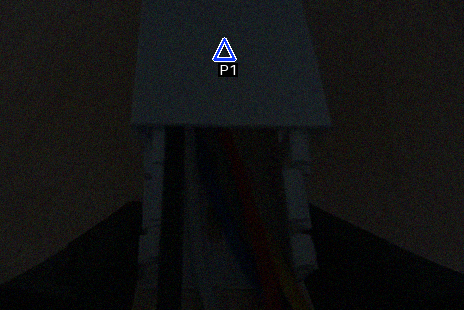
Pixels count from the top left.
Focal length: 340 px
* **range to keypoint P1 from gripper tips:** 2 inches.
